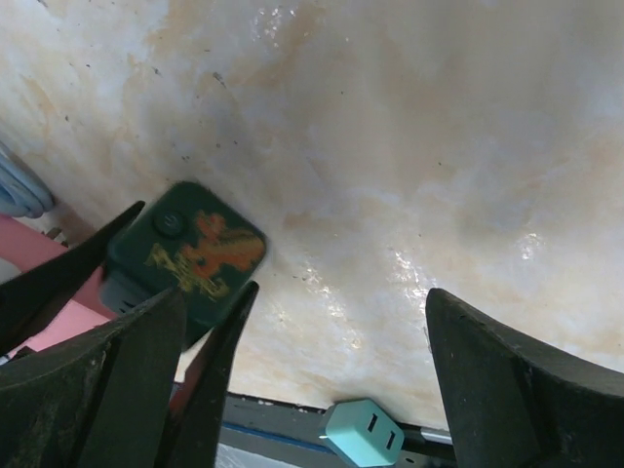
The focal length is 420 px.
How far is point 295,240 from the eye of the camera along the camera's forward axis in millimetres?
206

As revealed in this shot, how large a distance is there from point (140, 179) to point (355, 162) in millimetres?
128

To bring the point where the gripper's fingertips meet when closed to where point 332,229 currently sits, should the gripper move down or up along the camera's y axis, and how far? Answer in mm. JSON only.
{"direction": "up", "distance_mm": 23}

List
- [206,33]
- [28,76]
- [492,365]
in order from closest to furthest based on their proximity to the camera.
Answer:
[492,365] < [206,33] < [28,76]

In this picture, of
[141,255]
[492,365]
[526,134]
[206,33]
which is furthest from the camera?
[141,255]

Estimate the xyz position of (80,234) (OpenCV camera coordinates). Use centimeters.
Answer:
(-16.7, 0.0, 30.5)

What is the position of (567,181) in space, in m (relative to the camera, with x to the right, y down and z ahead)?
(0.080, -0.016, 0.130)

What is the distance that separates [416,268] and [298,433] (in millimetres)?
263

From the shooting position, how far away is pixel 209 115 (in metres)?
0.176

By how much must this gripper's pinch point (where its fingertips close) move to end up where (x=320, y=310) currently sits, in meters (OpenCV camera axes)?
(0.006, 0.022, 0.089)

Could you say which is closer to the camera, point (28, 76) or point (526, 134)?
point (526, 134)

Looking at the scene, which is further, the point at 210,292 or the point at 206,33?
the point at 210,292

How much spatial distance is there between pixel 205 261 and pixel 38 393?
4.74 inches

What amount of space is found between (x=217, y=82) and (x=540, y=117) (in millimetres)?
114

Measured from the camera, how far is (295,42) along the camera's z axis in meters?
0.138

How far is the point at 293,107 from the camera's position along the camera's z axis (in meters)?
0.156

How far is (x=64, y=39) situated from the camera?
182mm

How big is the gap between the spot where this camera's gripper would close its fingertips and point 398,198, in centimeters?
5.2

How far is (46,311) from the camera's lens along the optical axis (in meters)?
0.160

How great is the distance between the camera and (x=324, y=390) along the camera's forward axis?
0.304 metres

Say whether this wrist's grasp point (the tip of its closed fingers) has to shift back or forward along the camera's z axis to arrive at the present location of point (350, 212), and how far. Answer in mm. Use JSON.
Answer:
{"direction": "forward", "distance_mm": 29}

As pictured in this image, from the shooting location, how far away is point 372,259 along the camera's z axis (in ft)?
0.629

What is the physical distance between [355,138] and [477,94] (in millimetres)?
45

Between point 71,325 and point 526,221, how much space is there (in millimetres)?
239

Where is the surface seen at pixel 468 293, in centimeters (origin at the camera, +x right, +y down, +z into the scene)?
(6.7, 2.6, 18.0)

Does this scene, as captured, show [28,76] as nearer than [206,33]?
No

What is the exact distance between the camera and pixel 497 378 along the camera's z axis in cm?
9.1
